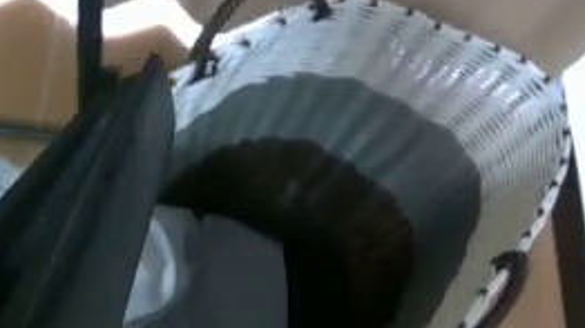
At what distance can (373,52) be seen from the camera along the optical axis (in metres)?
0.744

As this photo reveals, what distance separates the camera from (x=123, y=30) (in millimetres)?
1036

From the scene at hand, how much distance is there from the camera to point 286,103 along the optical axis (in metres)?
0.845

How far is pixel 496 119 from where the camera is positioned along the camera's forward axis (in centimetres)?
73.7

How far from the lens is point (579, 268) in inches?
41.78

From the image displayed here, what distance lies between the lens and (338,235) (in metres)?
0.991

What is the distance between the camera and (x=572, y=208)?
107.6 cm

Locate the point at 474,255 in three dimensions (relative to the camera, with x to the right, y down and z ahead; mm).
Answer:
(184, 91, 716)

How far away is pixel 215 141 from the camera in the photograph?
86.0 centimetres

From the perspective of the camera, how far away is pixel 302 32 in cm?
70.7
